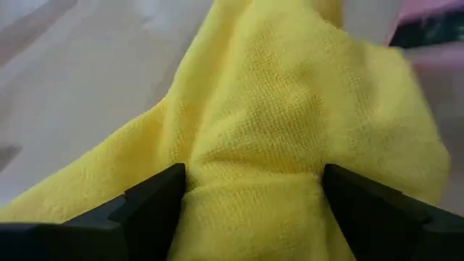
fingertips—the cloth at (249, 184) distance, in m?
0.016 metres
